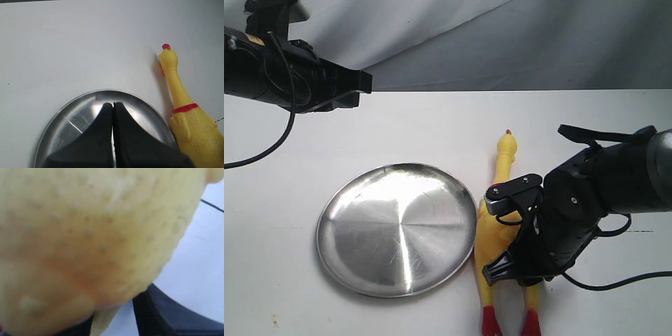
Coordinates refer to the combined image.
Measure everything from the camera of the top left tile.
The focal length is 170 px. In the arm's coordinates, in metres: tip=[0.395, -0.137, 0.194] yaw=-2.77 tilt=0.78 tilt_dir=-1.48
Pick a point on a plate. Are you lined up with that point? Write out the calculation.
Plate: pixel (73, 116)
Going straight down, the gripper lands at: (79, 136)
Offset right in the picture ≈ -0.014 m
Offset up in the picture ≈ 0.035 m
Picture right, in the arm's axes = (cos(yaw), sin(yaw)) = (cos(-2.77), sin(-2.77)) = (-0.932, -0.363)
Picture up, in the arm's axes = (-sin(yaw), cos(yaw)) = (0.363, -0.932)
Move = offset right * picture right + offset up * picture up = -0.014 * (-0.932, -0.363) + 0.035 * (0.363, -0.932) = (0.026, -0.028) m
Target = tip + move = (0.395, -0.137) + (0.026, -0.028) = (0.421, -0.165) m
Distance to move = sqrt(0.026^2 + (-0.028)^2) = 0.038 m
Lined up (within 0.02 m)? 0.038 >= 0.02, so no
